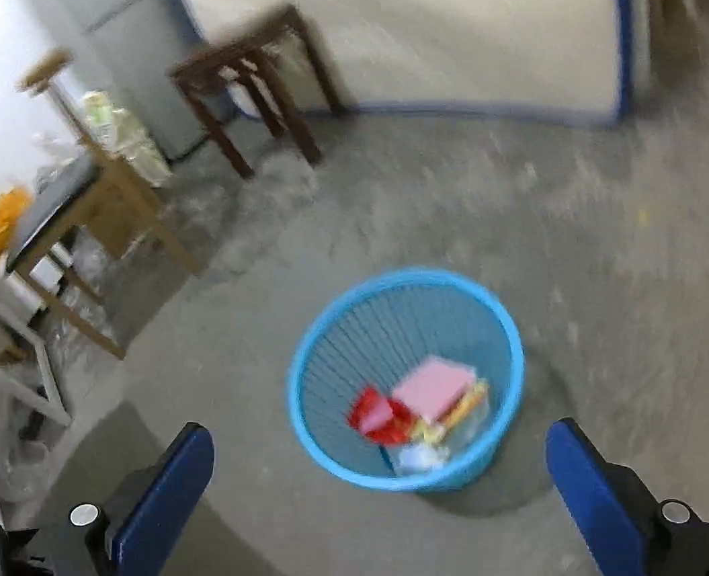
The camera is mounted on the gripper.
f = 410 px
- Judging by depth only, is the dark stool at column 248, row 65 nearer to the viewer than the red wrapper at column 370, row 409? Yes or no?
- No.
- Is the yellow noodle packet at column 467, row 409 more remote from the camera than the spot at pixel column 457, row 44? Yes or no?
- No.
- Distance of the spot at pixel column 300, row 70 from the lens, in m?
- Roughly 1.214 meters from the viewpoint.
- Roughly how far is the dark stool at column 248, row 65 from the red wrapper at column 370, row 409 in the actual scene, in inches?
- Roughly 36.2 inches in a straight line.
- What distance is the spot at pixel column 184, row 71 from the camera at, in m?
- It's about 0.932 meters away.
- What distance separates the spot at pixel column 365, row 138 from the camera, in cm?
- I'd say 114.7 centimeters.
